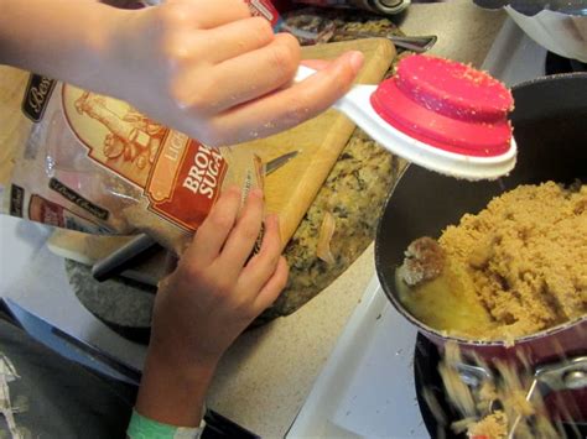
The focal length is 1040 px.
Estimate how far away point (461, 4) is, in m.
0.839
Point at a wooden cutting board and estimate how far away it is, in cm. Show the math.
Pixel: (281, 182)
Edge pixels: (88, 264), (393, 56)
Size in pixels = √((393 - 88)² + (264 - 56)²) = 369 px
True size ≈ 27.0 cm
Distance = focal length · true size / size in pixels = 1040 · 27.0 / 369 = 76.1 cm
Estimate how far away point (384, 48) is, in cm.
78.6
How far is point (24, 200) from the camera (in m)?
0.697
